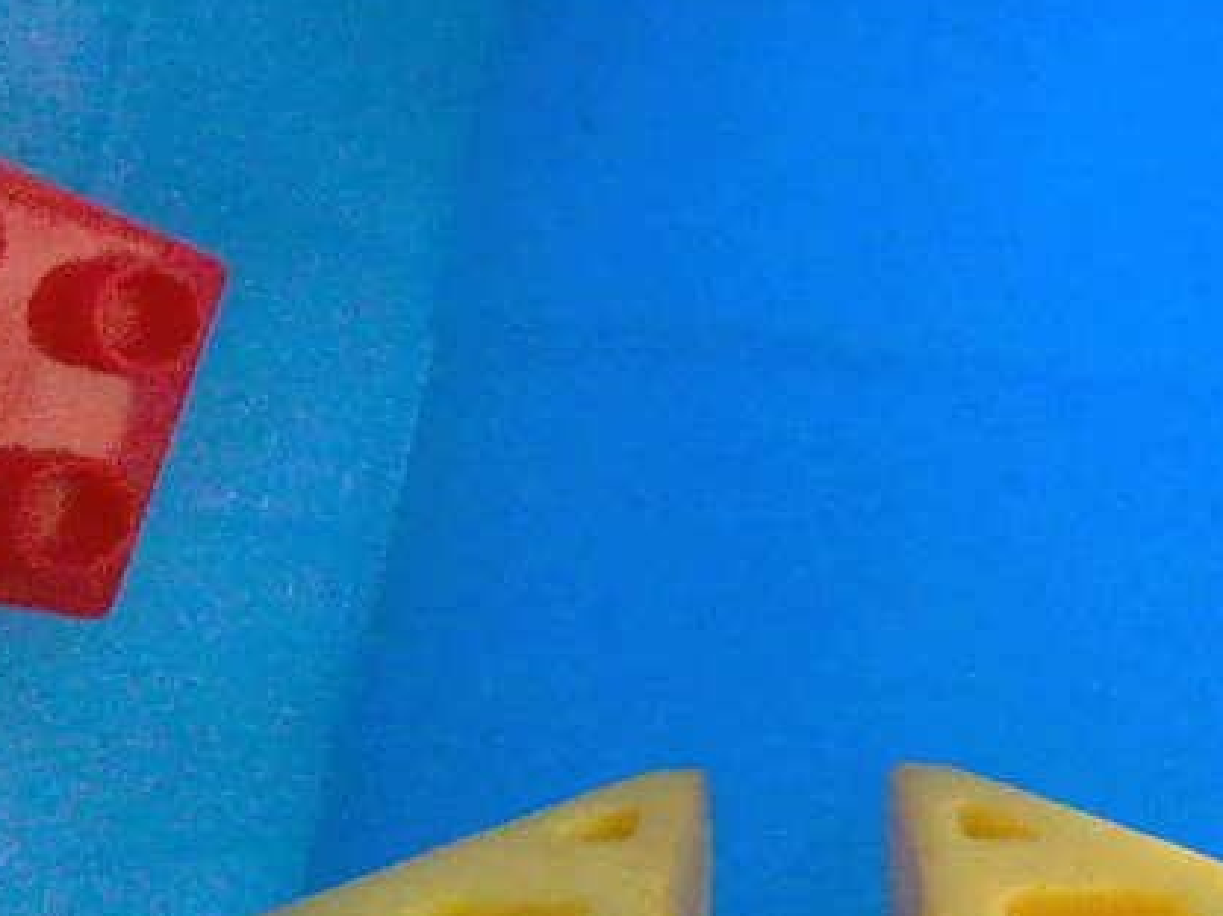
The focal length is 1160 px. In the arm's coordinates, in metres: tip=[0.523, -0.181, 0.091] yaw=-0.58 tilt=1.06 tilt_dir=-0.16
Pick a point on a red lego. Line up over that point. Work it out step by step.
Red lego: at (60, 290)
Spot straight below the gripper: (267, 679)
Gap right in the image ≈ -0.025 m
Gap up in the image ≈ 0.044 m
Image right, in the arm's axes = (cos(yaw), sin(yaw)) = (cos(-0.58), sin(-0.58)) = (0.836, -0.548)
Image up, in the arm's axes = (-sin(yaw), cos(yaw)) = (0.548, 0.836)
Move = gap right · image right + gap up · image up = -0.025 · (0.836, -0.548) + 0.044 · (0.548, 0.836) = (0.003, 0.050) m
Target = tip + move = (0.523, -0.181) + (0.003, 0.050) = (0.526, -0.131) m
Distance to move = √(0.003² + 0.050²) = 0.050 m
Lined up already (within 0.02 m)? 0.050 ≥ 0.02, so no
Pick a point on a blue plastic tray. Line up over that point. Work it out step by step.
Blue plastic tray: at (844, 187)
Spot straight below the gripper: (267, 679)
Gap right in the image ≈ 0.049 m
Gap up in the image ≈ 0.056 m
Image right, in the arm's axes = (cos(yaw), sin(yaw)) = (cos(-0.58), sin(-0.58)) = (0.836, -0.548)
Image up, in the arm's axes = (-sin(yaw), cos(yaw)) = (0.548, 0.836)
Move = gap right · image right + gap up · image up = 0.049 · (0.836, -0.548) + 0.056 · (0.548, 0.836) = (0.072, 0.020) m
Target = tip + move = (0.523, -0.181) + (0.072, 0.020) = (0.595, -0.161) m
Distance to move = √(0.072² + 0.020²) = 0.075 m
Lined up already (within 0.02 m)? 0.075 ≥ 0.02, so no
